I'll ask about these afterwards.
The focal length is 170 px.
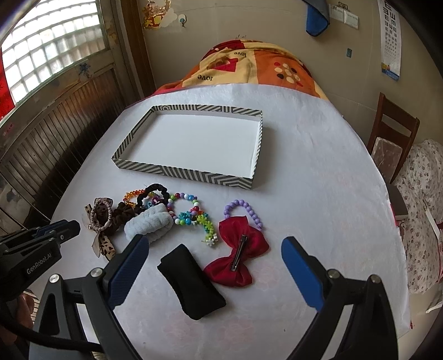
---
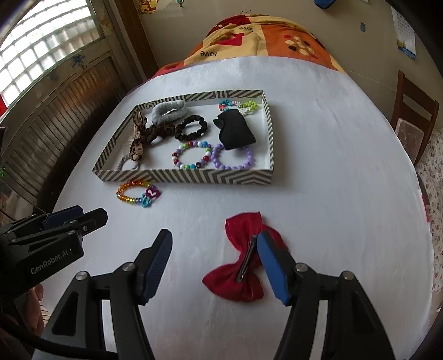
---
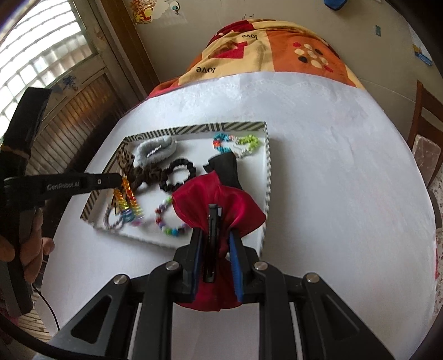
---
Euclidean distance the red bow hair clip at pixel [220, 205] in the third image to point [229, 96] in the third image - 0.303m
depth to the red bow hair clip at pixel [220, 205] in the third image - 0.124m
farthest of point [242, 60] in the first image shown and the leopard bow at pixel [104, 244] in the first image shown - point [242, 60] in the first image shown
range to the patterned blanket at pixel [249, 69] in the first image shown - 0.520m
